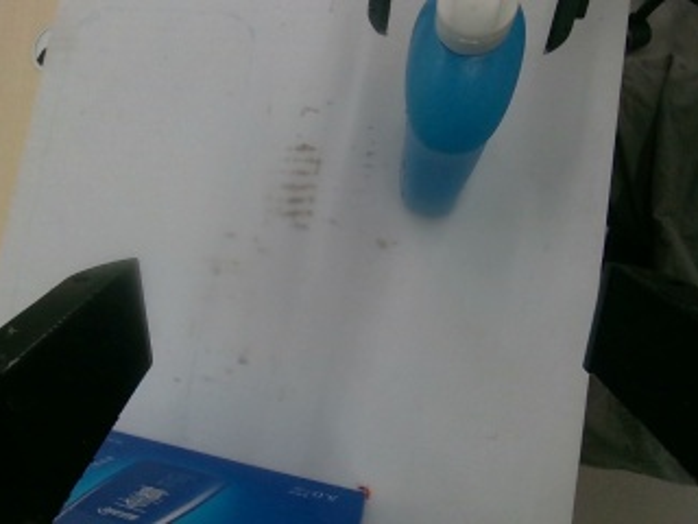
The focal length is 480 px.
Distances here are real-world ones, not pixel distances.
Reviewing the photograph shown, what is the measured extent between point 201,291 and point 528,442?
277mm

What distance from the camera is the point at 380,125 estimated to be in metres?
0.393

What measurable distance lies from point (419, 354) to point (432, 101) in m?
0.202

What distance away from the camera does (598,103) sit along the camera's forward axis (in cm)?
38.1

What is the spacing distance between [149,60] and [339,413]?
0.353 m

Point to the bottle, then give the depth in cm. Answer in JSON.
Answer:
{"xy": [450, 108], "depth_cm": 22.6}

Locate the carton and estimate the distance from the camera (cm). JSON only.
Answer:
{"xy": [217, 492], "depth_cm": 29.6}

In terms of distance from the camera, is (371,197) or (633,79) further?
(633,79)

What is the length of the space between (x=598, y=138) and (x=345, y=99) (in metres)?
0.201

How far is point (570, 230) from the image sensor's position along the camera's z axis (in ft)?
1.213

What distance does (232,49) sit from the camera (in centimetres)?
41.4

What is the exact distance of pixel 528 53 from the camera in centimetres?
39.1

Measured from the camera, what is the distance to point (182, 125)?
409mm

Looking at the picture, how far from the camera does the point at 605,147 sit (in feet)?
1.234

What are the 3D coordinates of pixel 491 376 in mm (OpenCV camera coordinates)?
(106, 85, 360)

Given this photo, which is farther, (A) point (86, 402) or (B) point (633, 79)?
(B) point (633, 79)

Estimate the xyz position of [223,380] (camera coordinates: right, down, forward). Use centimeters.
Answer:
(-10.1, 9.6, 37.5)

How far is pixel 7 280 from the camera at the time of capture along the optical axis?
40.6 cm

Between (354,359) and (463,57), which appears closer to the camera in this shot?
(463,57)
